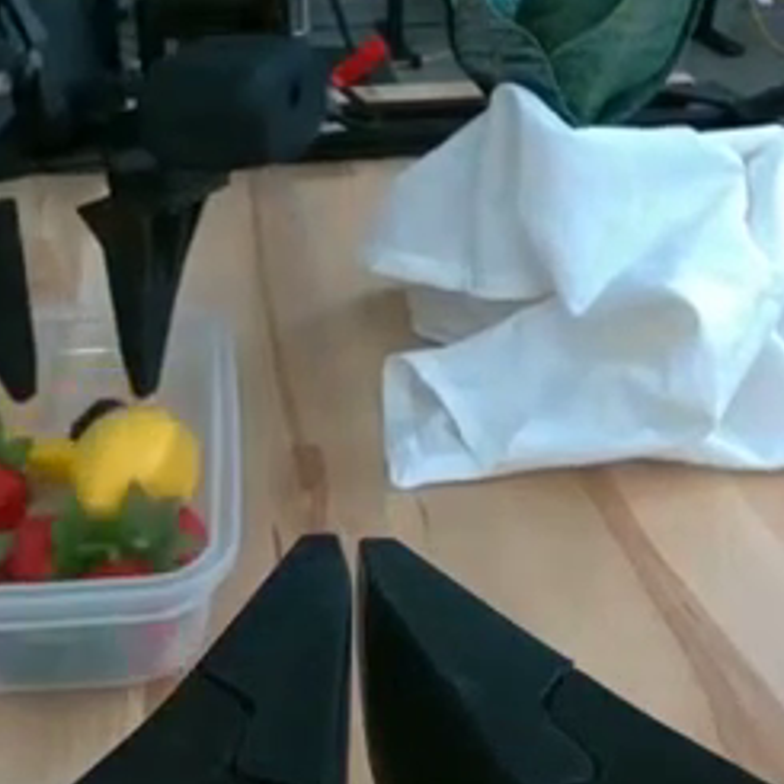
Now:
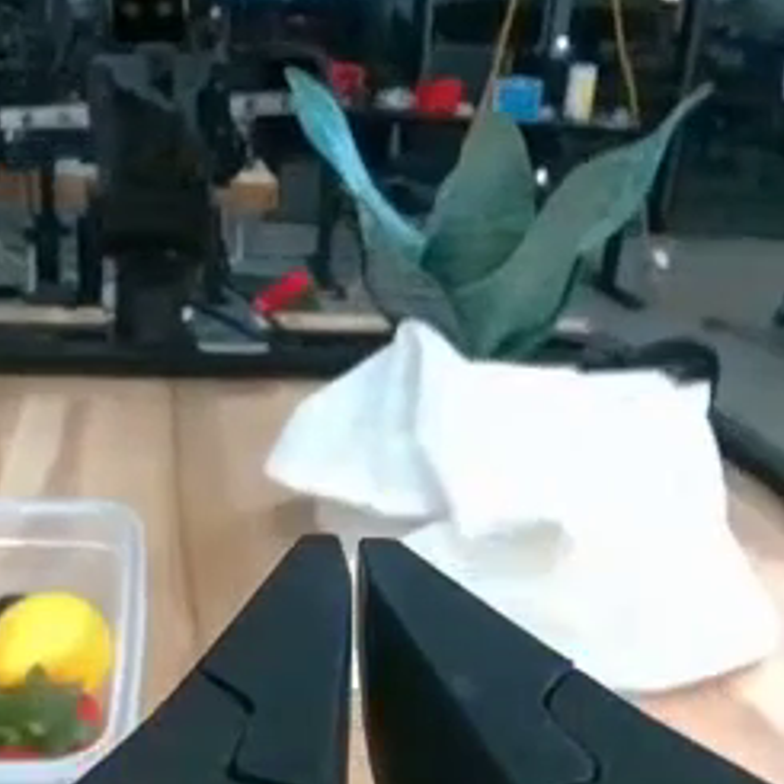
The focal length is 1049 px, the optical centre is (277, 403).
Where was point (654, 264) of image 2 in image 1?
[754, 1]
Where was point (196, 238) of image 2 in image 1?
[259, 11]
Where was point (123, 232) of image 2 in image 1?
[182, 11]
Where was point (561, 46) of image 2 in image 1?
out of view
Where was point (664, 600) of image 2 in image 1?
out of view
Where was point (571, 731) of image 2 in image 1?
on the gripper
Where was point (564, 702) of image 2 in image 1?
on the gripper
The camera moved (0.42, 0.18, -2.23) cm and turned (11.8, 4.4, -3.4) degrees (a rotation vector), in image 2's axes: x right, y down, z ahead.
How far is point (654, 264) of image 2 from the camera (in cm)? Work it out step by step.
Match in image 1: (754, 1)
Lens distortion: small
Corrected for the turn = (754, 1) rotated by (-11.8, -4.4, 3.4) degrees = (653, 266)
Disparity in y = 266 − 264 = 2 px, too small to triangulate
Depth by eye ≈ 497.5 cm
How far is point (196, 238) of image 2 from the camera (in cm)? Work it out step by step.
Match in image 1: (259, 11)
Lens distortion: small
Corrected for the turn = (259, 11) rotated by (-11.8, -4.4, 3.4) degrees = (197, 239)
Disparity in x = 197 − 196 = 1 px, too small to triangulate
Depth by eye ≈ 71.8 cm
